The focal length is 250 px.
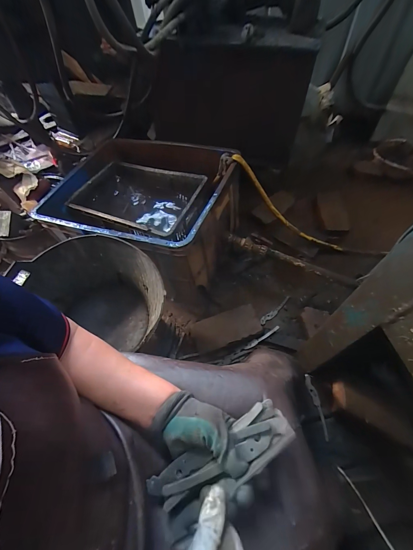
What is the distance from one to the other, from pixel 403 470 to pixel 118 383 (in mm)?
743

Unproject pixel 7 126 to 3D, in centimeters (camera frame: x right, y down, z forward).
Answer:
(-127.0, -95.3, 162.1)

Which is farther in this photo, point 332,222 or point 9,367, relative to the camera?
point 332,222

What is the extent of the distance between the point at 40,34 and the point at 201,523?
130.6 centimetres

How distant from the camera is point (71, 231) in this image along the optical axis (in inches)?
33.65

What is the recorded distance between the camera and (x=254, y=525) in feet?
0.961

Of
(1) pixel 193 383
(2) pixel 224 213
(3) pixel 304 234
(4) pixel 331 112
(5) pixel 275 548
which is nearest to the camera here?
(5) pixel 275 548

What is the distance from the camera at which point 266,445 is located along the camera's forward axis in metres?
0.317

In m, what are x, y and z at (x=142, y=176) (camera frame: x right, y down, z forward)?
(-0.288, -0.440, 1.135)

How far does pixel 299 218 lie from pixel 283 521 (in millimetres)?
1166

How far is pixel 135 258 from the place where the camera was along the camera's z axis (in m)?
0.771

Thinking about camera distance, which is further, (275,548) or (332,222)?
(332,222)

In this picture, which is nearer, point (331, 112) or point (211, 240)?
point (211, 240)

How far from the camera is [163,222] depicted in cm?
101.8

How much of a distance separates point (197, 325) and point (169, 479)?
0.624 metres

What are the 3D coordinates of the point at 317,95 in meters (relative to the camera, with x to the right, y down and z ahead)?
(0.828, -1.339, 1.893)

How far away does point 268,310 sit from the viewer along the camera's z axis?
0.986m

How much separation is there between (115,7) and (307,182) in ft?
4.210

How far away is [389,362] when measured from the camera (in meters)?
0.876

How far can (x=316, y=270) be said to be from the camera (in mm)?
911

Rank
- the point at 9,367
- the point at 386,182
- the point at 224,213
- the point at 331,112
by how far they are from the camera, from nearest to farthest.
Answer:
1. the point at 9,367
2. the point at 224,213
3. the point at 386,182
4. the point at 331,112

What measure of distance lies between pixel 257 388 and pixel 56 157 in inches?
65.72

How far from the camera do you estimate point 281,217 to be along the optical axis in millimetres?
1091
